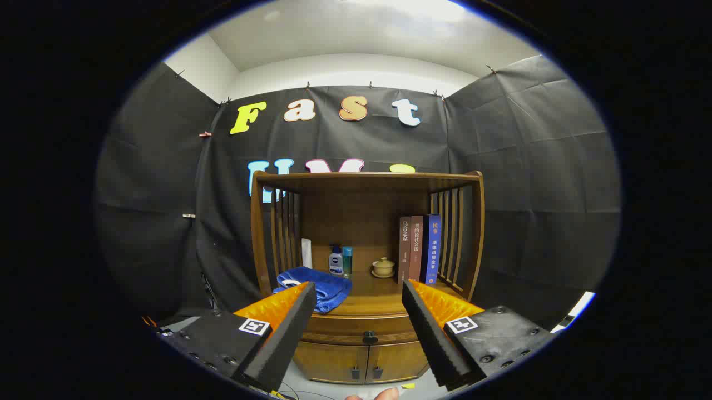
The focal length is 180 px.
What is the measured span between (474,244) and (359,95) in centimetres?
129.7

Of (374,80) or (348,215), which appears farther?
(374,80)

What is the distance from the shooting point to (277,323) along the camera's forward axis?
2.94 inches

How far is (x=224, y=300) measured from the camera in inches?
34.75

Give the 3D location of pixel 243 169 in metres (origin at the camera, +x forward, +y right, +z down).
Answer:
(0.972, -0.746, -0.278)

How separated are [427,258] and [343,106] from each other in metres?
1.176

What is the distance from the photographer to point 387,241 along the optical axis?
27.61 inches

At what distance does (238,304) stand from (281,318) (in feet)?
4.570

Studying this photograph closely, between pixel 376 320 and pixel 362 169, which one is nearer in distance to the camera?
pixel 376 320

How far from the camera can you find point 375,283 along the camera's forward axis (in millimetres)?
566

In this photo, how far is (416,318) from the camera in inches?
3.76

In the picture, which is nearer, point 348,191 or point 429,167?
point 348,191

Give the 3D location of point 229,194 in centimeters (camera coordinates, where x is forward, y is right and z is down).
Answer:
(94.7, -83.5, -9.9)

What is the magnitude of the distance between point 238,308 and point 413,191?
57.58 inches

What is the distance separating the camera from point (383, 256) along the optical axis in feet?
2.277

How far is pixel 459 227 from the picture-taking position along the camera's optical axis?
0.466 m

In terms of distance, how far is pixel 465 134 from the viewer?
3.243 feet
